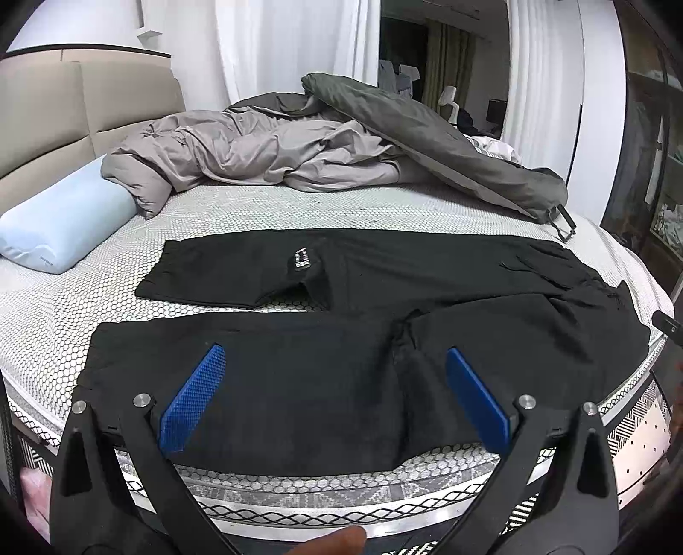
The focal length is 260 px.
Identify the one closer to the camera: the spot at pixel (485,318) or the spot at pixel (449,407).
the spot at pixel (449,407)
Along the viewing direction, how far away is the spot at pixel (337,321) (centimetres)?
29.8 cm
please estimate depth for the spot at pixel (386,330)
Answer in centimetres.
29.0 cm
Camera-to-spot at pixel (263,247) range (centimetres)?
46.1 cm
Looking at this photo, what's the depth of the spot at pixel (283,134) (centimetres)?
69.8 cm
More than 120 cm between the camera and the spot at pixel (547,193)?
no
